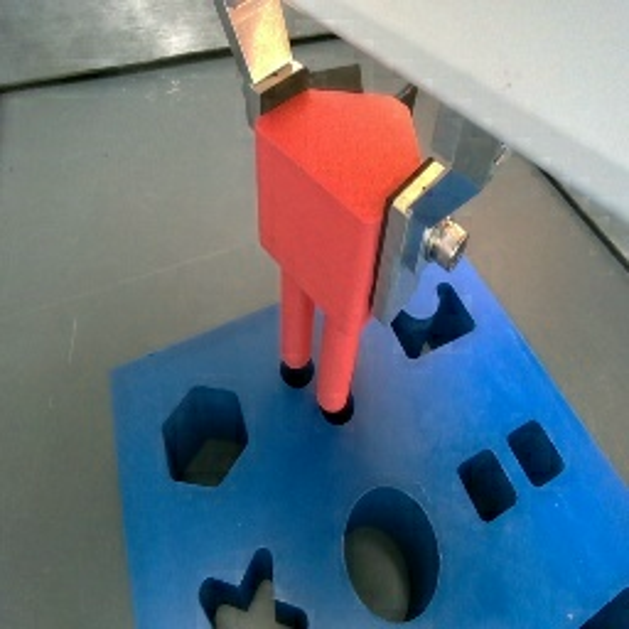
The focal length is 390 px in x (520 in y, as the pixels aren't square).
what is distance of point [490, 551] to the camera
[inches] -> 6.8 inches.
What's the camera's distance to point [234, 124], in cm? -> 41.0 centimetres.
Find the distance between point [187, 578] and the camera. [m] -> 0.162 metres.
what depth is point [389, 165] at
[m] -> 0.126 metres.
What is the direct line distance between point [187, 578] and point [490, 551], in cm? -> 13.5 centimetres.
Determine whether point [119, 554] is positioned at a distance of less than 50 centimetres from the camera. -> Yep.
